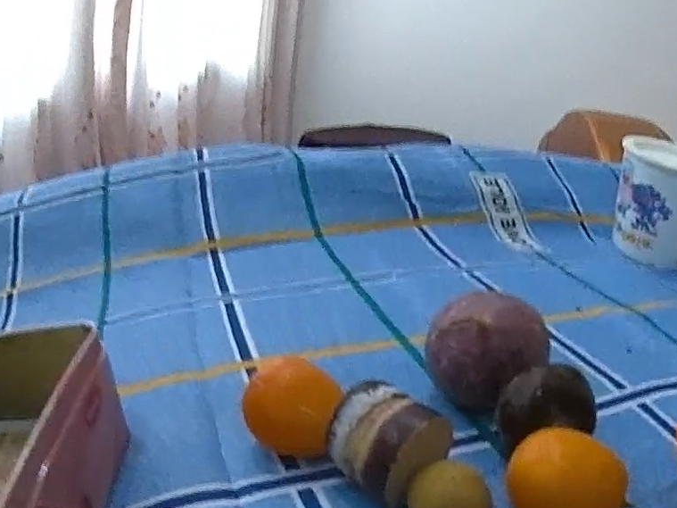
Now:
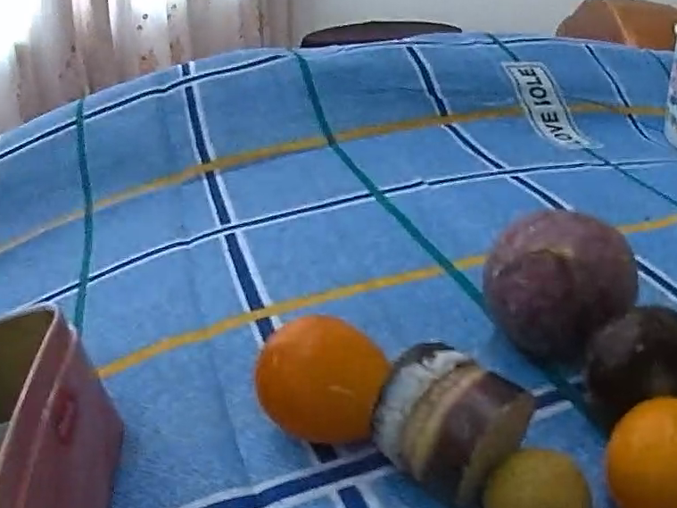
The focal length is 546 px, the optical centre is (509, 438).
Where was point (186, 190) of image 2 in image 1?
[193, 262]
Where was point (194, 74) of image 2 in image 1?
[206, 161]
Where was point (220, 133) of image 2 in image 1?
[225, 216]
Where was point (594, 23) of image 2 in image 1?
[572, 136]
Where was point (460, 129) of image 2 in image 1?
[429, 230]
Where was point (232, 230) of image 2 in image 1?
[230, 299]
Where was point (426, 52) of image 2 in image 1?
[405, 160]
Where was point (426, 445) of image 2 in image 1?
[365, 451]
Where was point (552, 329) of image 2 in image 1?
[474, 382]
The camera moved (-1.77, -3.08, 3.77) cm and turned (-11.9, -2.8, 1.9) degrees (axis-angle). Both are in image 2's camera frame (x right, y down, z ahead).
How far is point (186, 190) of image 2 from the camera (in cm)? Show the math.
In image 1: (193, 262)
Lens distortion: too large to triangulate
Depth by eye ≈ 24.3 cm
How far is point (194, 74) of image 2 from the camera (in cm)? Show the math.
In image 1: (206, 161)
Lens distortion: too large to triangulate
Depth by eye ≈ 25.0 cm
